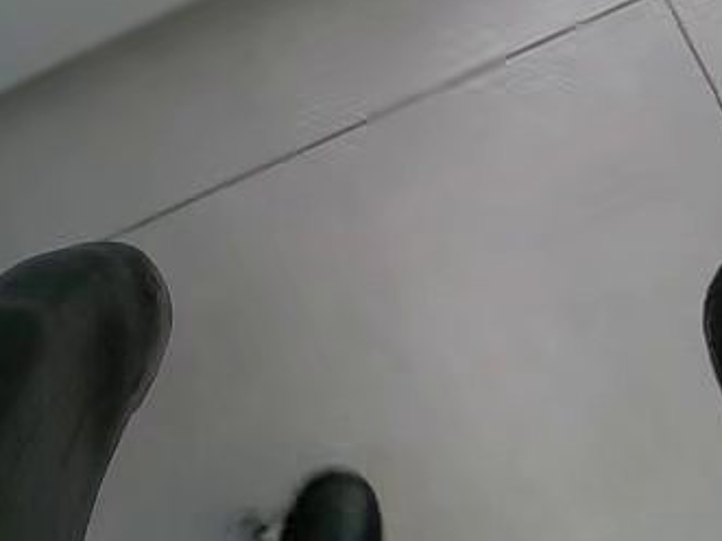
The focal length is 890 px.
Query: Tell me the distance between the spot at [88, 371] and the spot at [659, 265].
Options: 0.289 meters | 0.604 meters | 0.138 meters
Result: 0.604 meters
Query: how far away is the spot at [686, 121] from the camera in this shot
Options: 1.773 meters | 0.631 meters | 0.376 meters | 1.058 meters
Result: 0.631 meters
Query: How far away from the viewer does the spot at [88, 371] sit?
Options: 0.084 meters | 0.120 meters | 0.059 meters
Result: 0.084 meters
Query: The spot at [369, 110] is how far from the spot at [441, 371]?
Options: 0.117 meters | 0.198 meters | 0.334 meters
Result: 0.198 meters
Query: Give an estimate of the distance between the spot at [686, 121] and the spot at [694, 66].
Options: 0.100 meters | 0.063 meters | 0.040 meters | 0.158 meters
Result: 0.040 meters
